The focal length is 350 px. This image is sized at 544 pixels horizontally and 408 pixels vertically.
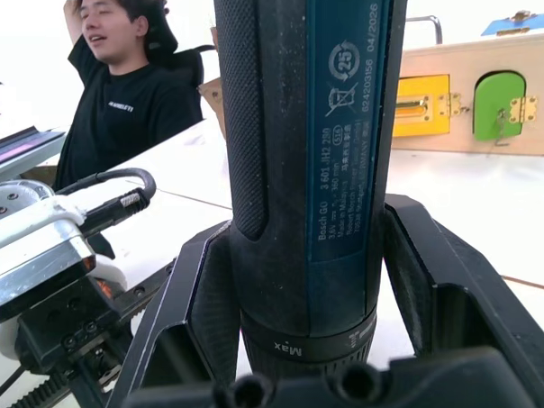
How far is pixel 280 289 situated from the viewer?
0.251 feet

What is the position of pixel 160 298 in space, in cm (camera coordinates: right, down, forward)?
(-2.2, 1.8, 6.9)

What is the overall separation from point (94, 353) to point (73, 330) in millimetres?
14

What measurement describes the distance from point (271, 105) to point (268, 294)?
4.1 centimetres

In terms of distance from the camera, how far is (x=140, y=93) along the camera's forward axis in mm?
920

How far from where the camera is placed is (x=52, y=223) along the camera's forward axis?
0.133 meters

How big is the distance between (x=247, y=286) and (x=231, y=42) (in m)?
0.052

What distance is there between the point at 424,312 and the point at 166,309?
47 mm

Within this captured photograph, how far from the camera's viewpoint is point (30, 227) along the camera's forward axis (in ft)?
0.427

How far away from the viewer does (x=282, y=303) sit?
0.078 meters

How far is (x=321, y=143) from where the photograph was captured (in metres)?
0.062

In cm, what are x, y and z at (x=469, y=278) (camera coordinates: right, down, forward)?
(3.5, 1.3, 6.1)

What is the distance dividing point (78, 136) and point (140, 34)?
1.092 ft

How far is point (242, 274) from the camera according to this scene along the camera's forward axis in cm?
8.2

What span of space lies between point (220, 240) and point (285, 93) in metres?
0.041

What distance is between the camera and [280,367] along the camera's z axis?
0.087 meters

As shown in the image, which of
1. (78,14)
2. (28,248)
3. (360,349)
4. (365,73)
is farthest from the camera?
(78,14)

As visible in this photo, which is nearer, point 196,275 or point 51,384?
point 196,275

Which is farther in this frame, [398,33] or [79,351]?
[79,351]

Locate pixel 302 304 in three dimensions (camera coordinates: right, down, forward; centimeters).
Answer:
(0.7, 2.2, 7.7)

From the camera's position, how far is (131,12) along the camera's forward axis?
34.84 inches

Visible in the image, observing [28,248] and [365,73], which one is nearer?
[365,73]

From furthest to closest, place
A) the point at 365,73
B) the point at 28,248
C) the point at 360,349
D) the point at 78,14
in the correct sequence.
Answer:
the point at 78,14, the point at 28,248, the point at 360,349, the point at 365,73
